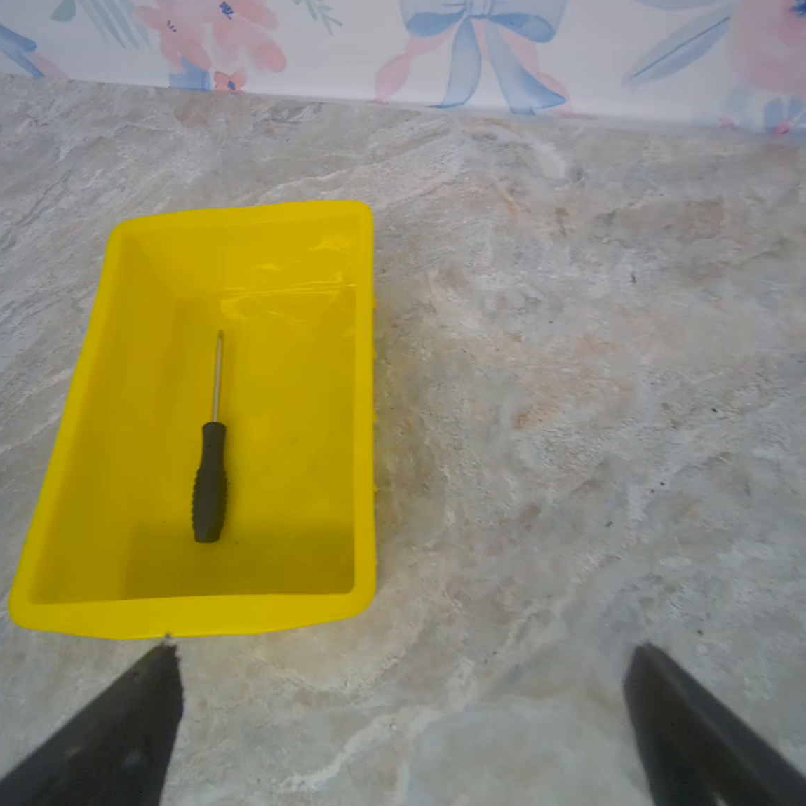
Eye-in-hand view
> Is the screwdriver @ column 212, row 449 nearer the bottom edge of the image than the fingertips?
No
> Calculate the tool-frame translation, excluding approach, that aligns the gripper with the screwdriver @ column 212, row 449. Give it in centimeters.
Left 13.0 cm / down 8.1 cm
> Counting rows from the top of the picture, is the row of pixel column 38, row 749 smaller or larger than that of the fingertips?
Larger
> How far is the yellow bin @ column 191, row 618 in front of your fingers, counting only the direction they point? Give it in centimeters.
10.2 cm
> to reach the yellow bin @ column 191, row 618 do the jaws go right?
No
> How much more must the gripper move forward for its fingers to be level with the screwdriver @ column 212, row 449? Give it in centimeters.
20.6 cm
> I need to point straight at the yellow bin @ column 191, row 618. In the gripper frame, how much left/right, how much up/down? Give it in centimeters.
Left 10.7 cm / down 10.7 cm
